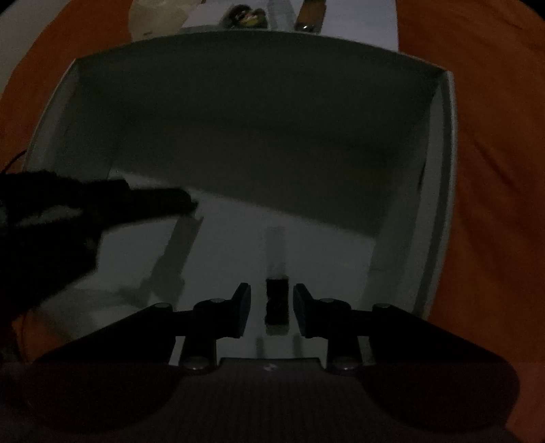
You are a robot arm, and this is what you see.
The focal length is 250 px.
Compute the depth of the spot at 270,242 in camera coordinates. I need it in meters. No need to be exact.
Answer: ~0.25 m
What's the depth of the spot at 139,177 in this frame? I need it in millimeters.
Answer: ~281 mm
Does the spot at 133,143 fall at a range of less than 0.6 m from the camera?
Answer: yes
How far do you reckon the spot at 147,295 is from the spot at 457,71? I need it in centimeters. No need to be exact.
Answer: ~54 cm
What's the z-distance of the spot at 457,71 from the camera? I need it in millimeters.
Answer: ~248 mm
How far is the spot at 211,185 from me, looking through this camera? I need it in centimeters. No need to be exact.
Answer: ~27 cm
